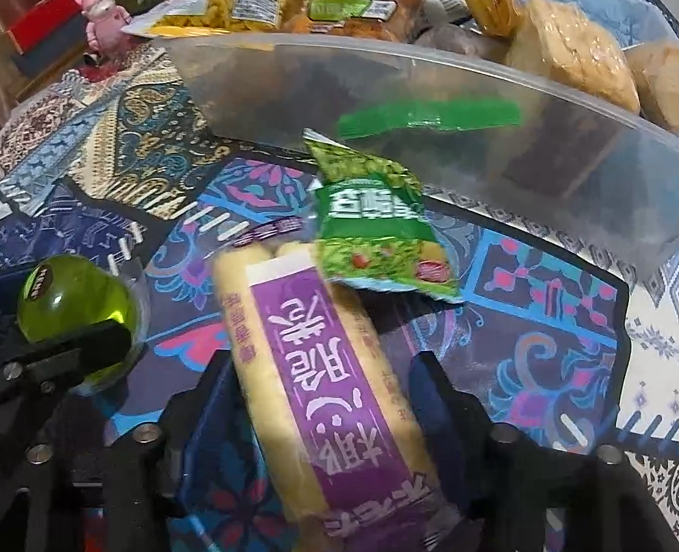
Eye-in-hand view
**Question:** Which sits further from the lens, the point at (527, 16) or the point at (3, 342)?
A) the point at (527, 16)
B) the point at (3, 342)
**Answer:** B

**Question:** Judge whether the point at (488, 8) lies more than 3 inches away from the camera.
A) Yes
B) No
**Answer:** A

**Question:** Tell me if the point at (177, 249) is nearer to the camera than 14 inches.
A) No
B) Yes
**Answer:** B

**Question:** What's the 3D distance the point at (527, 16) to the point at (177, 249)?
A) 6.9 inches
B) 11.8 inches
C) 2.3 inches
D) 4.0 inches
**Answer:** A

